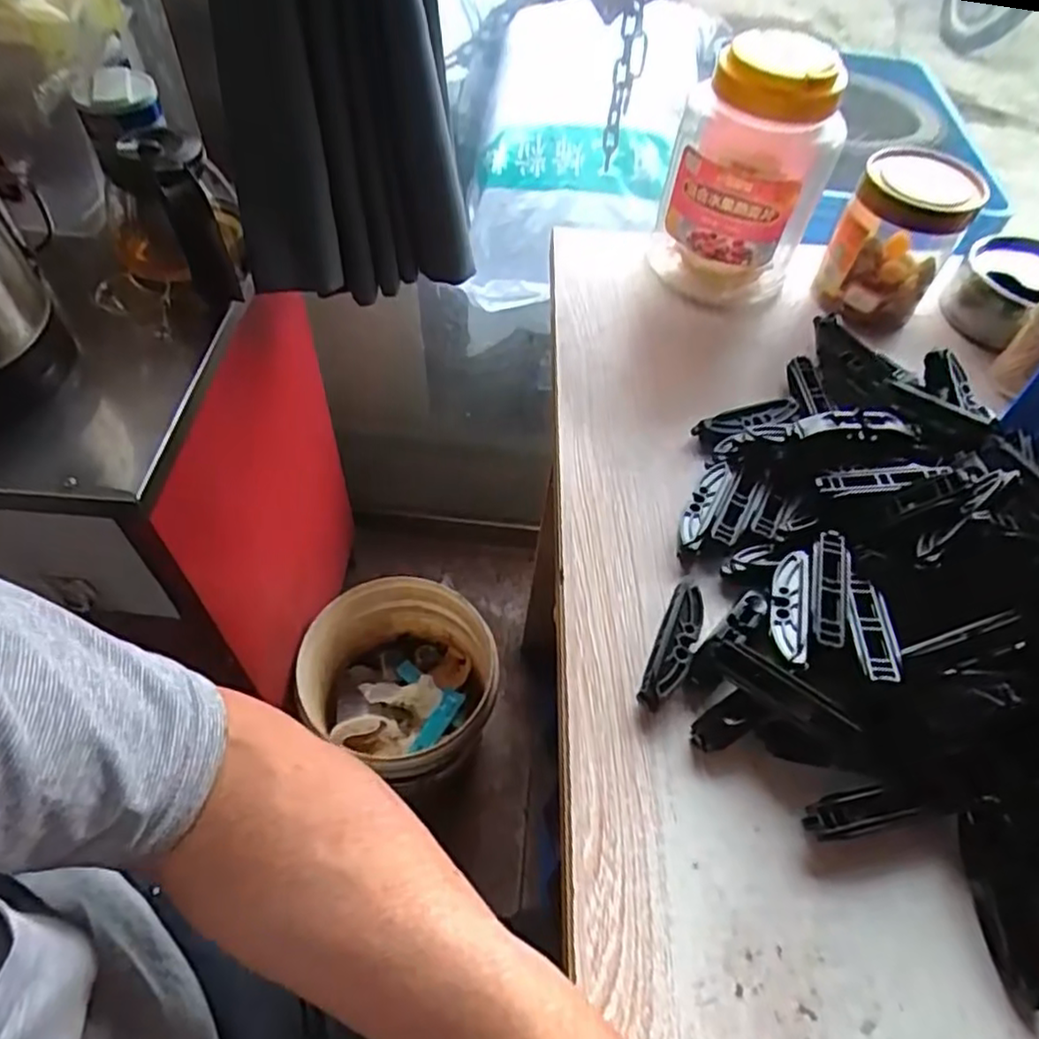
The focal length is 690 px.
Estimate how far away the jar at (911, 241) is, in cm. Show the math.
Opposite edges: (941, 153), (851, 324)
Actual size: about 15.2 cm
Apparent size = sqrt((941 - 851)^2 + (324 - 153)^2) = 193 px
Depth = focal length * actual size / apparent size = 690 * 15.2 / 193 = 54.3 cm
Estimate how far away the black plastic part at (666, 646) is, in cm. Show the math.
Opposite edges: (696, 584), (652, 711)
Actual size: about 7.2 cm
Apparent size = sqrt((696 - 652)^2 + (711 - 584)^2) = 134 px
Depth = focal length * actual size / apparent size = 690 * 7.2 / 134 = 37.1 cm
